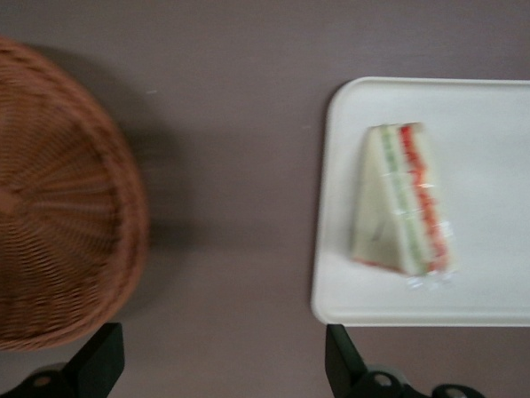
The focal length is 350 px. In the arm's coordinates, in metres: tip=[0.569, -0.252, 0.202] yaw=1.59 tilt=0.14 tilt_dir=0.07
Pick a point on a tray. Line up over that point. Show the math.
Tray: at (489, 107)
Going straight down, the gripper lands at: (238, 208)
Offset right in the image ≈ 0.243 m
Offset up in the image ≈ 0.098 m
Image right, in the arm's axes = (cos(yaw), sin(yaw)) = (cos(1.59), sin(1.59)) = (-0.019, 1.000)
Image up, in the arm's axes = (-sin(yaw), cos(yaw)) = (-1.000, -0.019)
Move = offset right × image right + offset up × image up = 0.243 × (-0.019, 1.000) + 0.098 × (-1.000, -0.019) = (-0.103, 0.241) m
Goal = tip + move = (0.569, -0.252) + (-0.103, 0.241) = (0.466, -0.011) m
Length of the move = √((-0.103)² + 0.241²) = 0.262 m
Lined up before moving (within 0.02 m)? 0.262 ≥ 0.02, so no
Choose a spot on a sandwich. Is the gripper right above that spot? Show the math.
Sandwich: at (403, 200)
Going straight down, the gripper lands at: (238, 208)
Offset right in the image ≈ 0.155 m
Offset up in the image ≈ 0.016 m
Image right, in the arm's axes = (cos(yaw), sin(yaw)) = (cos(1.59), sin(1.59)) = (-0.019, 1.000)
Image up, in the arm's axes = (-sin(yaw), cos(yaw)) = (-1.000, -0.019)
Move = offset right × image right + offset up × image up = 0.155 × (-0.019, 1.000) + 0.016 × (-1.000, -0.019) = (-0.019, 0.155) m
Goal = tip + move = (0.569, -0.252) + (-0.019, 0.155) = (0.550, -0.097) m
Length of the move = √((-0.019)² + 0.155²) = 0.156 m
Lined up (within 0.02 m)? 0.156 ≥ 0.02, so no
